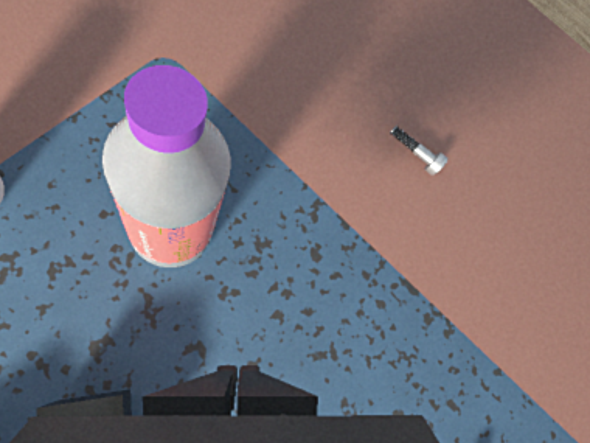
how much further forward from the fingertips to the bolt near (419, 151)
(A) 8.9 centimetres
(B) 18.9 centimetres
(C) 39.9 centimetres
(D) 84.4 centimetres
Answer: (B) 18.9 centimetres
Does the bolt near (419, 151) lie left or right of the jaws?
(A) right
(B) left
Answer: (A) right
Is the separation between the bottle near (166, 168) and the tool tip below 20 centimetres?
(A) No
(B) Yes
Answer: (B) Yes
